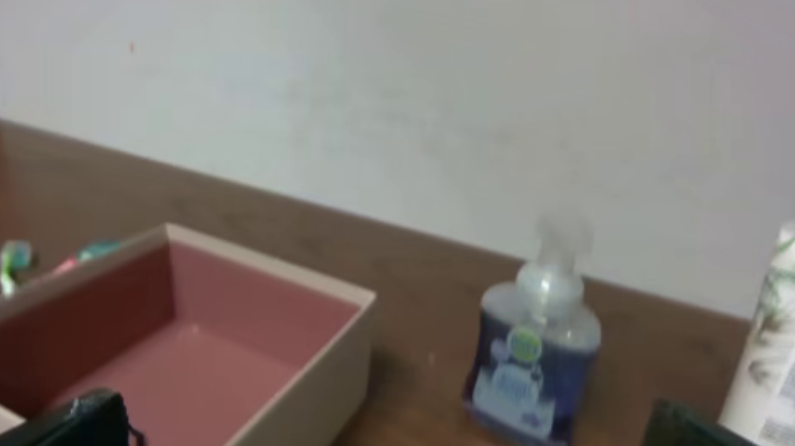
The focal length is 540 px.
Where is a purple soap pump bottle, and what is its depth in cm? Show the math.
Position in the image: (539, 333)
Opposite edges: (482, 319), (599, 342)
Span in the image = √((599 - 482)² + (342 - 319)²) = 119 px
True span ≈ 7.5 cm
Distance = focal length × true span / span in the image = 540 × 7.5 / 119 = 34.0 cm
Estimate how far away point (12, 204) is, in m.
0.640
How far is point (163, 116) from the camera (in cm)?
79.5
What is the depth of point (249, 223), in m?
0.664
